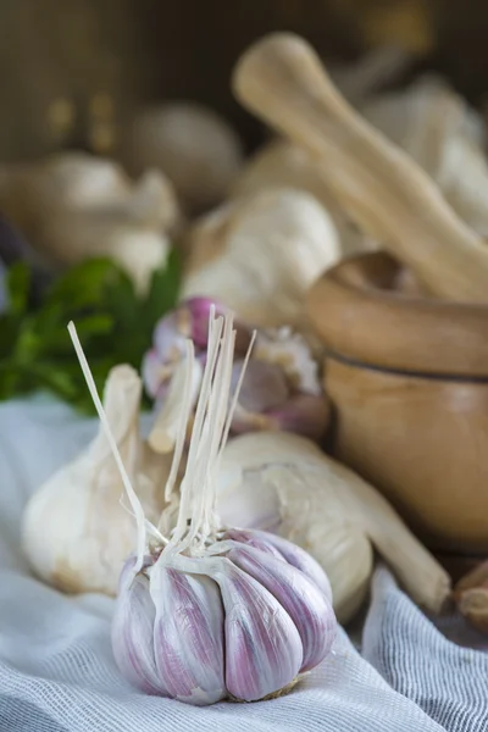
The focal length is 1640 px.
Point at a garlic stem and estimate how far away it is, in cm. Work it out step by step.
Position in the image: (112, 448)
Endpoints: (71, 321), (142, 565)
Apparent size = sqrt((142 - 71)**2 + (565 - 321)**2) = 254 px
Real size ~ 6.1 cm
Depth = focal length * real size / apparent size = 1640 * 6.1 / 254 = 39.4 cm
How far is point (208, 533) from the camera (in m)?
0.399
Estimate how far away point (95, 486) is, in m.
0.460
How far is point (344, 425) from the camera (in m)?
0.511
